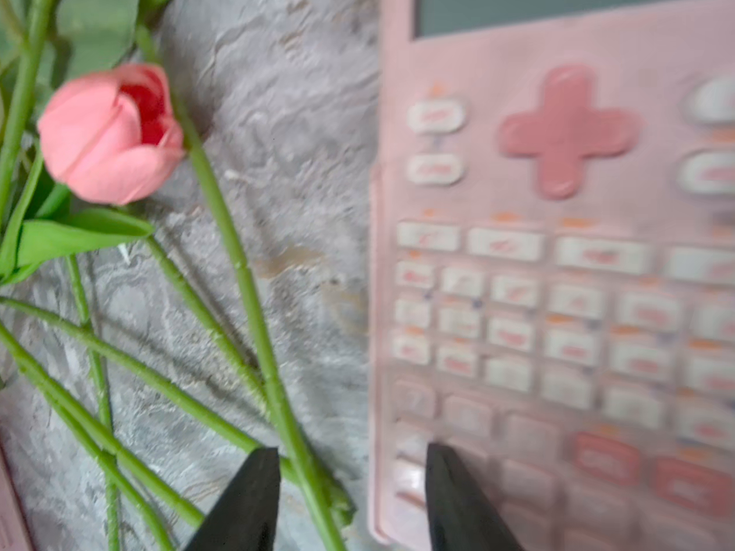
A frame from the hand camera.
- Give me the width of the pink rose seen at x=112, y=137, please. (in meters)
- 0.042 m.
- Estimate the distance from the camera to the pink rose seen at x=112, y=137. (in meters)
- 0.114 m.
